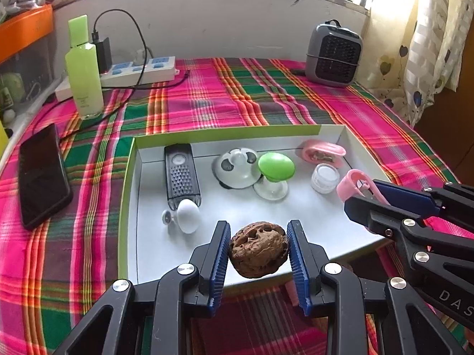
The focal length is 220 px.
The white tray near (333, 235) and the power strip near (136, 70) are 40 cm apart.
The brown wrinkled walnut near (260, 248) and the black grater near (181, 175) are 11 cm apart.
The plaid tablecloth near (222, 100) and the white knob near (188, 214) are 21 cm apart.
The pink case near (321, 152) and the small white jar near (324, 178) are 4 cm apart.
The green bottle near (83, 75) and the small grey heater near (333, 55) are 44 cm apart.
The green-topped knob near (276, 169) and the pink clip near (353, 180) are 7 cm apart.
